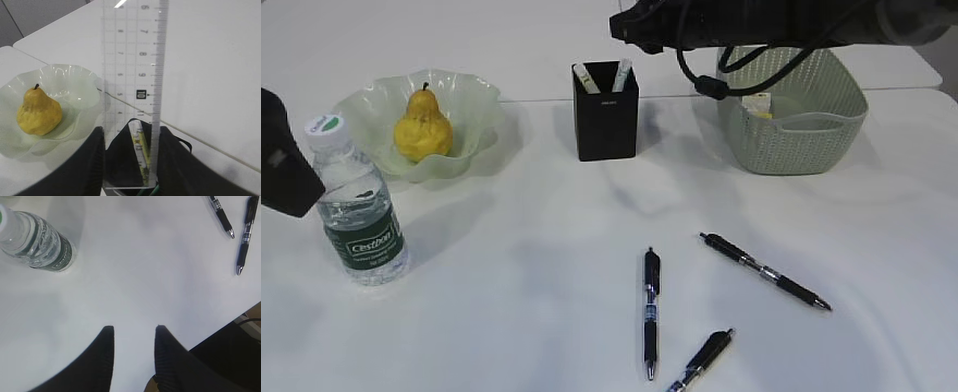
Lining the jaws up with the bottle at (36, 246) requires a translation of 11 cm left and 3 cm up.
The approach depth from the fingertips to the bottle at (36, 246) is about 13 cm.
